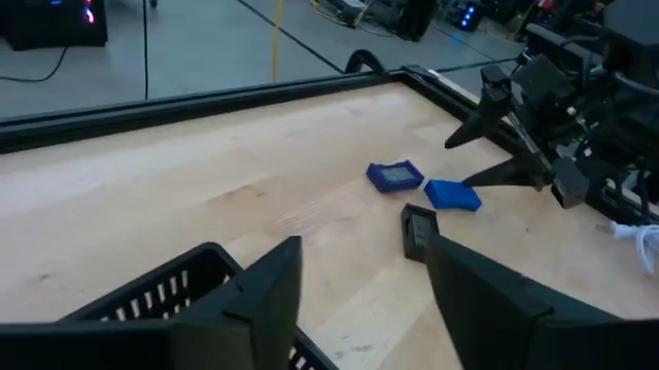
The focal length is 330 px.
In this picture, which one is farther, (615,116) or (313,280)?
(615,116)

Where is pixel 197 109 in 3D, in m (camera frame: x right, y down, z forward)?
(-0.149, -0.088, 0.368)

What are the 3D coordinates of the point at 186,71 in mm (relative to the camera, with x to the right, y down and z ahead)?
(-932, -754, 2129)

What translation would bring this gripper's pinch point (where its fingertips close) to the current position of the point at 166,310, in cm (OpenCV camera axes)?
(-10.2, 4.9, 7.4)

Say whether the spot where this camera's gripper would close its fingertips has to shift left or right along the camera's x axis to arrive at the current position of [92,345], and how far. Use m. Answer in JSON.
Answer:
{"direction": "left", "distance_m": 0.036}

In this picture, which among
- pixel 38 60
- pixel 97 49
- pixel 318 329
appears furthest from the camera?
pixel 97 49

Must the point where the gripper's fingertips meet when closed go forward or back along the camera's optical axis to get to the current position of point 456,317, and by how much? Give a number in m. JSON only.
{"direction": "back", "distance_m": 0.024}

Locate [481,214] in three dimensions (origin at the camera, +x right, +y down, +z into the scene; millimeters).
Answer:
(182, 31, 405)

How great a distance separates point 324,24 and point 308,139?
384.4cm

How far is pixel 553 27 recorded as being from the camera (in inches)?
36.56

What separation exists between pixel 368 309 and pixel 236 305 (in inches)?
8.45

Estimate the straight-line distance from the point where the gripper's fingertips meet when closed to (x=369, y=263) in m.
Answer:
0.192

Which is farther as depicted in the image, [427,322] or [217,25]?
[217,25]

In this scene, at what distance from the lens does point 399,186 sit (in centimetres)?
37.9

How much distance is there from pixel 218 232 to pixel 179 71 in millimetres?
2175

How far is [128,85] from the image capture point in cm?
182.5

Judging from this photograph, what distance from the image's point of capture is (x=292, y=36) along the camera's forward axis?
3173 mm

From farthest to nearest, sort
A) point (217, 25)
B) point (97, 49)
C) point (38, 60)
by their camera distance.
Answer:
1. point (217, 25)
2. point (97, 49)
3. point (38, 60)

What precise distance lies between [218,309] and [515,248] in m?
0.391

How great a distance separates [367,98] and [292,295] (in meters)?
0.501

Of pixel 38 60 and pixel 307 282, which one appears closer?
pixel 307 282

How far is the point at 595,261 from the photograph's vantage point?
40.7cm

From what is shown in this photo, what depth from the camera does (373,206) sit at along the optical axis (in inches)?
13.92

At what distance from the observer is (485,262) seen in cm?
8.2

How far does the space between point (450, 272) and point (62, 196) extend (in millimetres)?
285

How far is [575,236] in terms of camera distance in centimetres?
43.5

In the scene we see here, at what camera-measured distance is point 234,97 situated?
39.6 cm
